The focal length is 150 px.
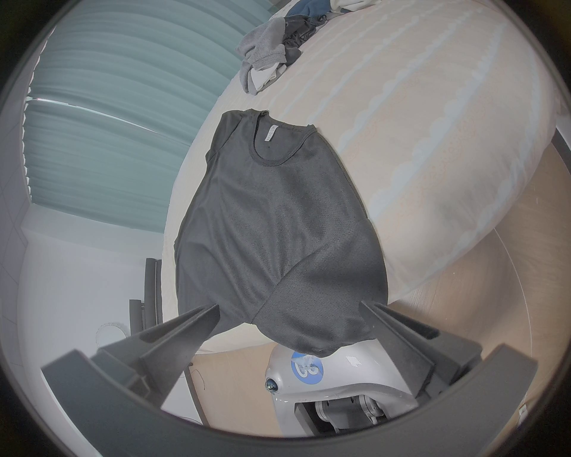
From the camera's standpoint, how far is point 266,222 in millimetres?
204

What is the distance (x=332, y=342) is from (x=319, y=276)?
0.268 feet

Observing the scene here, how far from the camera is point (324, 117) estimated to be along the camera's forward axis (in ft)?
0.573

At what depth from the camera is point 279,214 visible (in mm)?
190

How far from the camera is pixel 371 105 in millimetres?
131

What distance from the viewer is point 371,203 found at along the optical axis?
12.2cm

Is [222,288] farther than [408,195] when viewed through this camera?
Yes

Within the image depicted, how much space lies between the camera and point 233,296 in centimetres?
22.1

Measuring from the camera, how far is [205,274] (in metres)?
0.307

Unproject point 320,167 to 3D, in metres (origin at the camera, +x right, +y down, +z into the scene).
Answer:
(0.039, -0.067, 0.162)

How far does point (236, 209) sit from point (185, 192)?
1.955ft

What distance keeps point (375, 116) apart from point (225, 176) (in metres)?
0.303

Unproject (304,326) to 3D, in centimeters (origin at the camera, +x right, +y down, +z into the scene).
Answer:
(2.1, 10.3, 14.6)

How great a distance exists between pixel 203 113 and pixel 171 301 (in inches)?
62.06

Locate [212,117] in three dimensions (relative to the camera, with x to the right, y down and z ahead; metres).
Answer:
(-0.445, -0.677, 0.767)

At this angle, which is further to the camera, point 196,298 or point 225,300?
point 196,298

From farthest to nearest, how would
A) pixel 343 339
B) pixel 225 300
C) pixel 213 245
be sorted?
pixel 213 245, pixel 225 300, pixel 343 339

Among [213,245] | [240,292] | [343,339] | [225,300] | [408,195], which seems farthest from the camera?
[213,245]

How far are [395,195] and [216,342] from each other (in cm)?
40.0

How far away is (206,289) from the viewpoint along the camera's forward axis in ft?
0.971

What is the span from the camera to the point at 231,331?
0.756ft

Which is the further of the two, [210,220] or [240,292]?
[210,220]

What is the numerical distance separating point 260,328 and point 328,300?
0.102 metres
